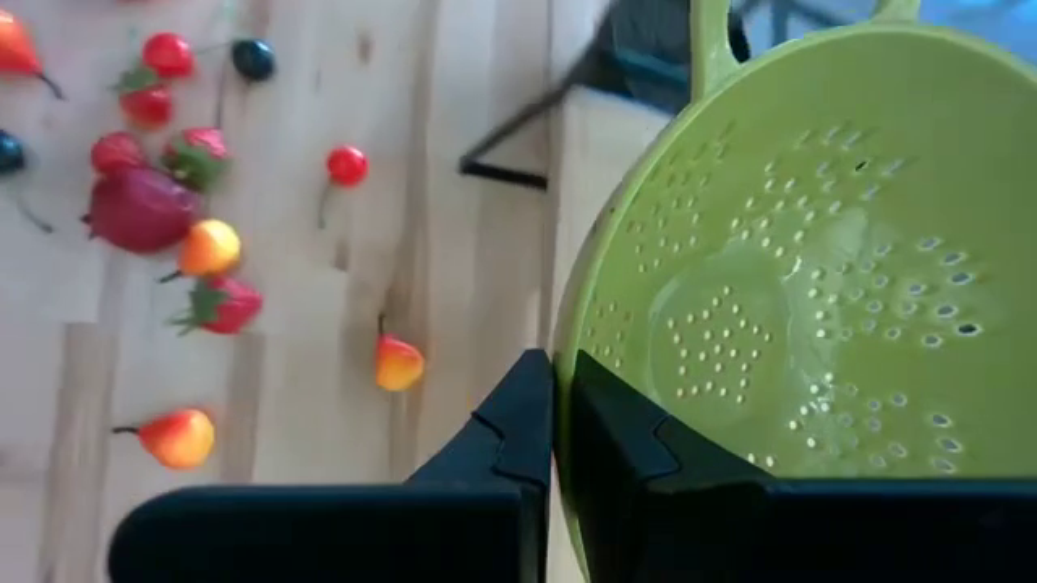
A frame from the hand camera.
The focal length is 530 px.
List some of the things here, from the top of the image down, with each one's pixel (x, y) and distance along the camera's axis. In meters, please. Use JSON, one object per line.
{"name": "red cherry", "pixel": [167, 54], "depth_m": 0.297}
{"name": "black metal stand", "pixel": [608, 65], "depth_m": 0.235}
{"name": "red strawberry", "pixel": [145, 99], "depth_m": 0.296}
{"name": "red strawberry", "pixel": [112, 153], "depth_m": 0.285}
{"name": "red strawberry", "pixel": [195, 157], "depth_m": 0.289}
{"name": "red cherry", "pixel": [347, 165], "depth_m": 0.336}
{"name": "red strawberry", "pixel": [141, 211], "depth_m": 0.271}
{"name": "red strawberry", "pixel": [222, 305], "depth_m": 0.290}

